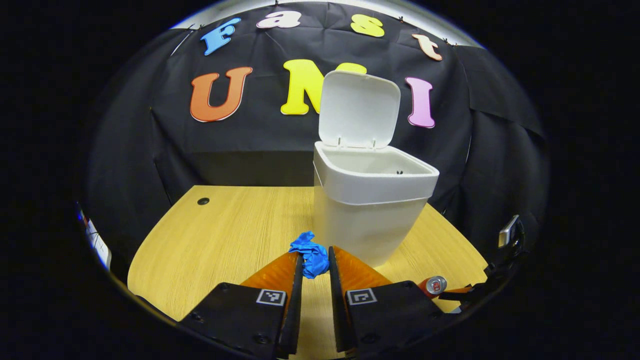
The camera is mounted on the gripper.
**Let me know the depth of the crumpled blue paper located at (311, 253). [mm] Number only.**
127

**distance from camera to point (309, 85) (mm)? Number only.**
527

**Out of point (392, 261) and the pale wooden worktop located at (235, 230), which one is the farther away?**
pale wooden worktop located at (235, 230)

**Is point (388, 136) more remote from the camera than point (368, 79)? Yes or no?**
Yes.

